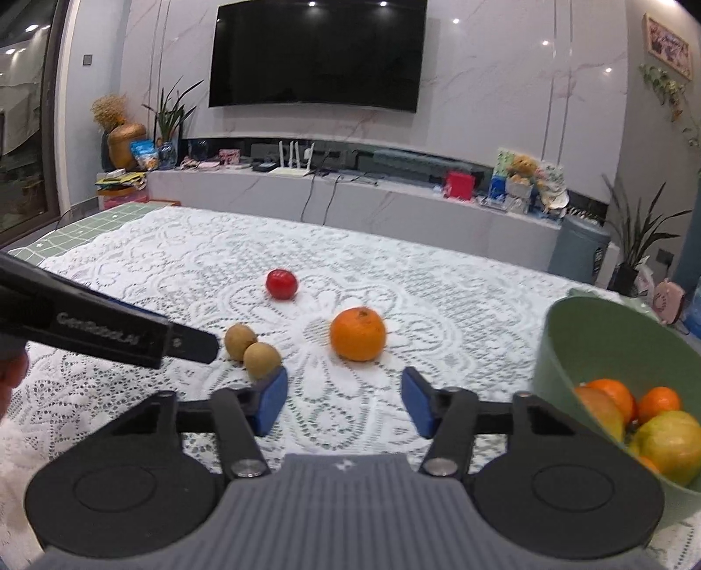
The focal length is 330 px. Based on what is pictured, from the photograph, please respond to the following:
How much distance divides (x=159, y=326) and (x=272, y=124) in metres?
1.91

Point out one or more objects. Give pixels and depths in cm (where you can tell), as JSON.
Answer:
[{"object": "green mat", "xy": [88, 228], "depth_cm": 48.8}, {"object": "white lace tablecloth", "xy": [460, 307]}, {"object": "green bowl", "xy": [565, 347], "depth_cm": 21.7}, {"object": "red tomato", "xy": [281, 284], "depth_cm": 31.6}]

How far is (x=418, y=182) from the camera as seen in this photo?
1677mm

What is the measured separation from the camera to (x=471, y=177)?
1.49m

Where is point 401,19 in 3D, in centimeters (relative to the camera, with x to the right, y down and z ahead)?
(27.3, -135.9, 118.0)

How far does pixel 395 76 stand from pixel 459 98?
34.9 centimetres

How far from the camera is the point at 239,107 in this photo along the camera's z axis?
168.9 centimetres

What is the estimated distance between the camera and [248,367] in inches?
8.58

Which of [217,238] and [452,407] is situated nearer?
[452,407]

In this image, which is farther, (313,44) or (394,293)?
(313,44)

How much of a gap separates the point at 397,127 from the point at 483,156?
0.48 meters

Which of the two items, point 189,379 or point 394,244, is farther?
point 394,244

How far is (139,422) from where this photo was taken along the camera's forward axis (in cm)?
7.0

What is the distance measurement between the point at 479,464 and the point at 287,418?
0.13m

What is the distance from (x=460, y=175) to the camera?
4.821ft

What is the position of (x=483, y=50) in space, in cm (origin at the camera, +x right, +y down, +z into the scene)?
(70.7, -125.7, 122.5)

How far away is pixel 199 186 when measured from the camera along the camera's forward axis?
169.8 centimetres

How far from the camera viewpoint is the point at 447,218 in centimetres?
145.3
